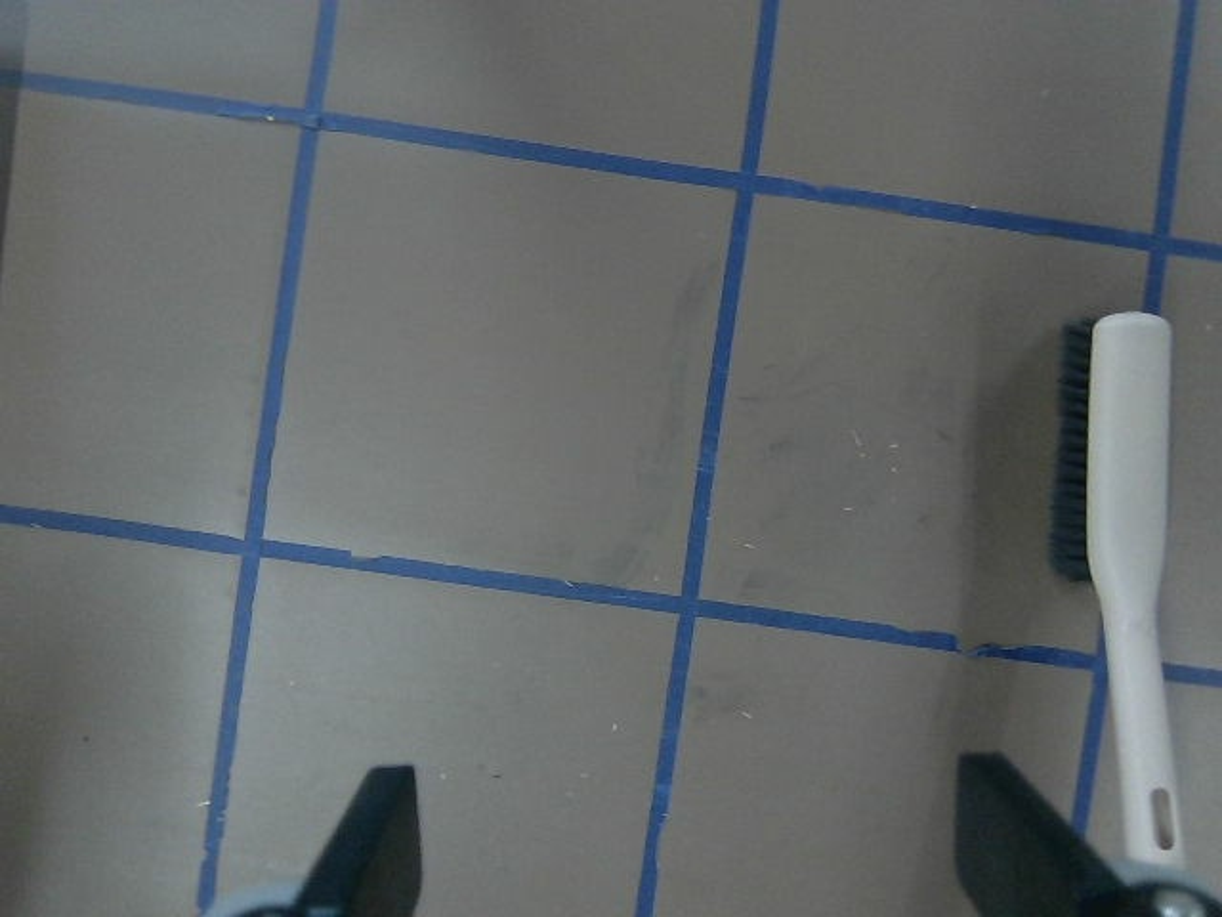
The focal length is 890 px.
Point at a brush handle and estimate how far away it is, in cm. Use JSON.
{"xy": [1131, 342], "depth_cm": 44.0}
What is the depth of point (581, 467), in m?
0.488
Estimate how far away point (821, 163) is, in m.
0.485
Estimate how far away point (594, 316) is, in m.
0.486
